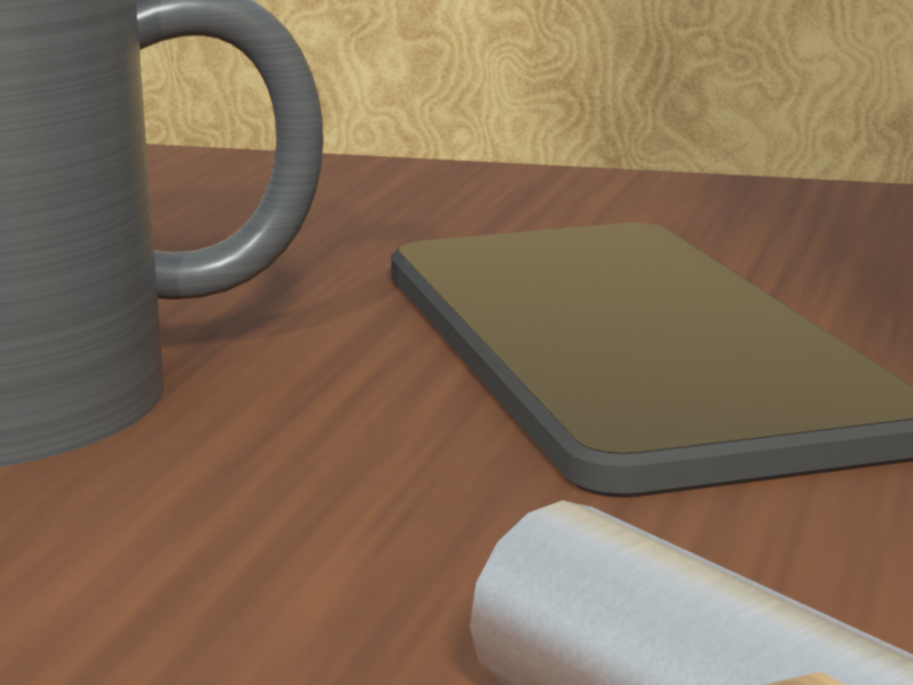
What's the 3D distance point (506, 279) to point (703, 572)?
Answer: 193 mm
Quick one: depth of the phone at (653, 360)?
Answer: 350 mm
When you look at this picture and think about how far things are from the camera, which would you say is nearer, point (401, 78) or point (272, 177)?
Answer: Point (272, 177)
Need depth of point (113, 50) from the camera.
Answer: 325 mm
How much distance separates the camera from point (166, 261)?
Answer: 360 mm
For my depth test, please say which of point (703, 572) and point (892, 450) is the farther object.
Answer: Point (892, 450)
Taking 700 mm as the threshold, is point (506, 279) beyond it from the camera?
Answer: No
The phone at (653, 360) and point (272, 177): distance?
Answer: 87 mm
